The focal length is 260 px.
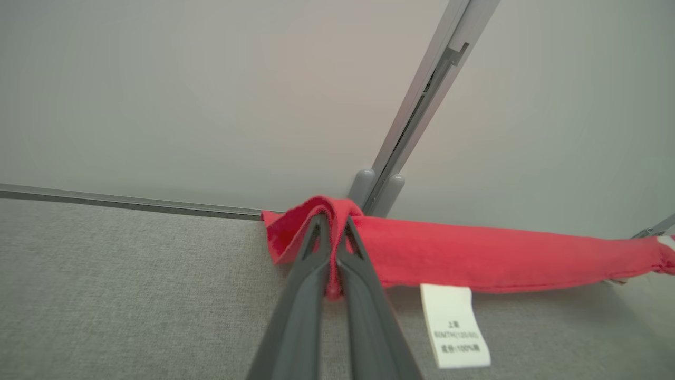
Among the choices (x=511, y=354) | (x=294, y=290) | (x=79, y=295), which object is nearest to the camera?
(x=294, y=290)

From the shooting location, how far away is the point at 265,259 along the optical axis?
0.197 m

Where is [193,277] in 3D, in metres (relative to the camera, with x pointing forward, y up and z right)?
(0.170, -0.052, -0.096)

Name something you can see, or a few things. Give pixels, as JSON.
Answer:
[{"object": "white label", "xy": [453, 324]}, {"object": "garment", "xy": [474, 261]}]

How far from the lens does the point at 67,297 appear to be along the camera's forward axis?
140 millimetres

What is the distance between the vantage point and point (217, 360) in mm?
139

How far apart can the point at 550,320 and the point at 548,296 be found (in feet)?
0.105

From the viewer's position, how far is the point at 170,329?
0.144m

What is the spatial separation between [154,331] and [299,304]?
128 mm

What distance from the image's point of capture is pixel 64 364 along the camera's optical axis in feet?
0.388

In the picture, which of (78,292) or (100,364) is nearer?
(100,364)

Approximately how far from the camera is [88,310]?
13.9 centimetres

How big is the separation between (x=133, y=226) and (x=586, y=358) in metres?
0.376

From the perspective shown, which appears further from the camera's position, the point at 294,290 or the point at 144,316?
the point at 144,316

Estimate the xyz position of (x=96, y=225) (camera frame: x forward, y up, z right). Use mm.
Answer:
(182, -18, -176)

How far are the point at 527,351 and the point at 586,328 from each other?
92mm

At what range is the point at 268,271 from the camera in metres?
0.189

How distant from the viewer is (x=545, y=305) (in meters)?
0.234
